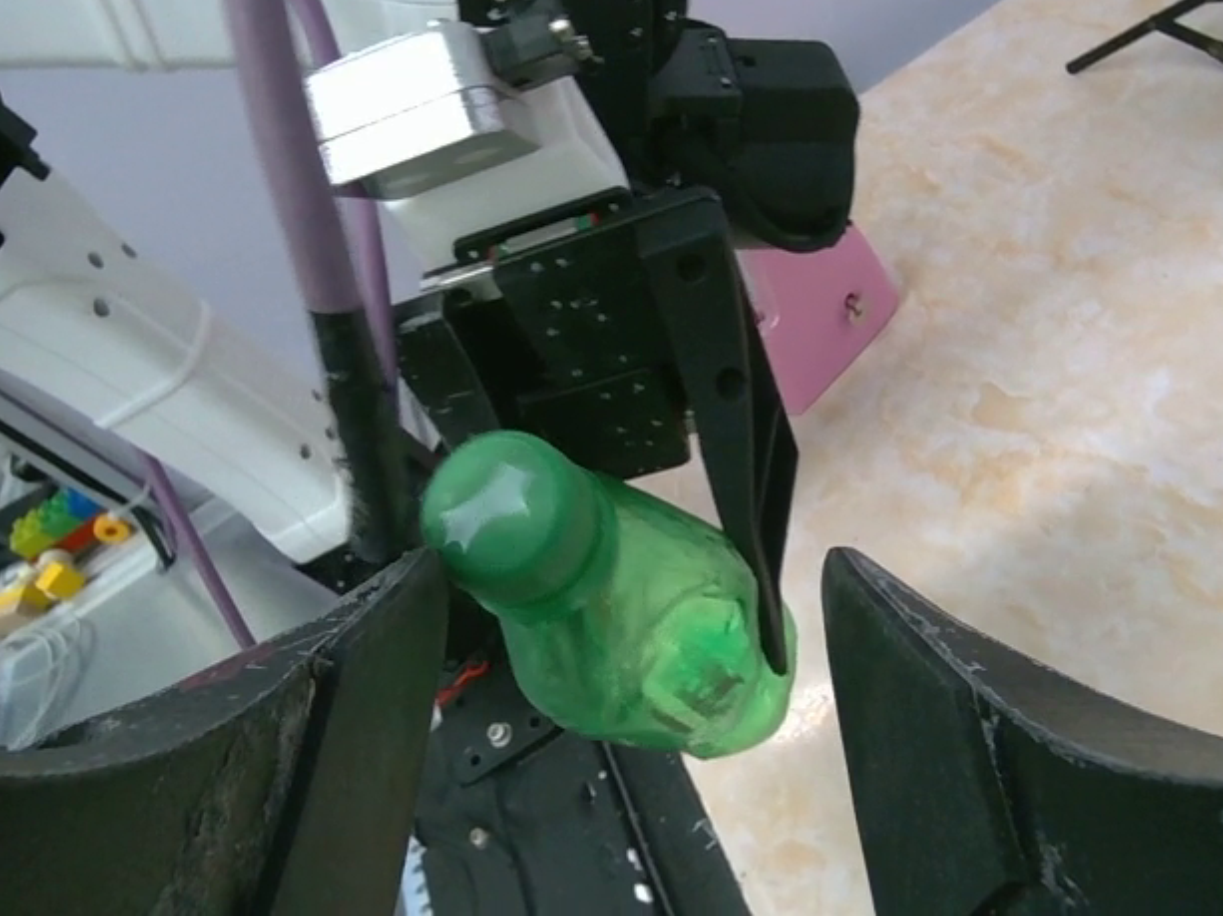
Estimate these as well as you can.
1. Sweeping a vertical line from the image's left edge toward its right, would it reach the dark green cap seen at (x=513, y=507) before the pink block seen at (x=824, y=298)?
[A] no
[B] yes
B
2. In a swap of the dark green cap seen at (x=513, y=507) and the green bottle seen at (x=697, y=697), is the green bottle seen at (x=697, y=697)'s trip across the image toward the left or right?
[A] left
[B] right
A
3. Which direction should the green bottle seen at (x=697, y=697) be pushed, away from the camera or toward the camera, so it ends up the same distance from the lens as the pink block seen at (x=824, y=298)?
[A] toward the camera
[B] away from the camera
B
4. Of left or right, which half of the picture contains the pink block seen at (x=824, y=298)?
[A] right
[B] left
A
